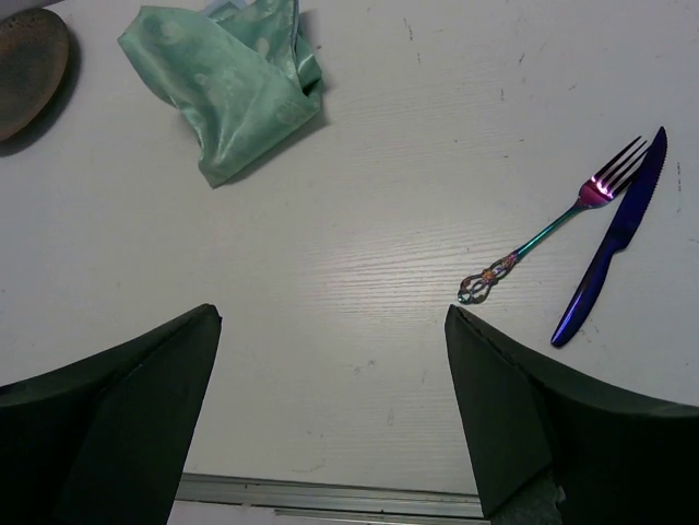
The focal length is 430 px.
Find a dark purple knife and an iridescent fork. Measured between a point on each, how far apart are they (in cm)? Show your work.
Dark purple knife: pixel (631, 208), depth ≈ 35.8 cm
Iridescent fork: pixel (613, 179), depth ≈ 36.9 cm
Offset in the image plane ≈ 2.8 cm
Depth offset = 36.9 - 35.8 = 1.1 cm
Total distance = sqrt(offset in the image plane^2 + depth offset^2) = sqrt(2.8^2 + 1.1^2) = 3.0 cm
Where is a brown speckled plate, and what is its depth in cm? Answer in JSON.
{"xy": [35, 41], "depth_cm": 67.2}
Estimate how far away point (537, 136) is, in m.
0.401
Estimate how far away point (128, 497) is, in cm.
9.1
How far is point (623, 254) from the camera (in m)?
0.354
